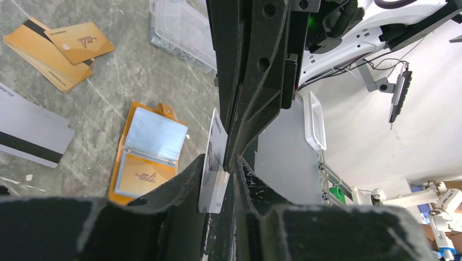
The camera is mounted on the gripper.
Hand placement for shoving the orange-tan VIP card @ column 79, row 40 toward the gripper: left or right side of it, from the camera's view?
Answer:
left
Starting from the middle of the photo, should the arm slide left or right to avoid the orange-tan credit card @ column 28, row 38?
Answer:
right
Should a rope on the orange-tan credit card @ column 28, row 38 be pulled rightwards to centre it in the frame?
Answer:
yes
